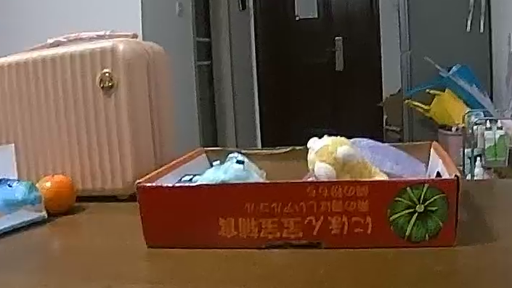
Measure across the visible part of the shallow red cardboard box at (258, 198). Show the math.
True size ≈ 32.6 cm
Endpoints: (138, 202), (458, 193)
Size in pixels = √((458 − 138)² + (202 − 193)²) = 320 px
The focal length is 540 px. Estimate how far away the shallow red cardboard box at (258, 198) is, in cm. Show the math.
Distance from the camera = focal length × true size / size in pixels = 540 × 32.6 / 320 = 55.0 cm
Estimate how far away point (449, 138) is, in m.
2.805
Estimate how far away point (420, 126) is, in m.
3.225
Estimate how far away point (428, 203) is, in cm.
51.5
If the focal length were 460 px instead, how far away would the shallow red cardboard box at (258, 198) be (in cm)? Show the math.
Distance from the camera = focal length × true size / size in pixels = 460 × 32.6 / 320 = 46.9 cm
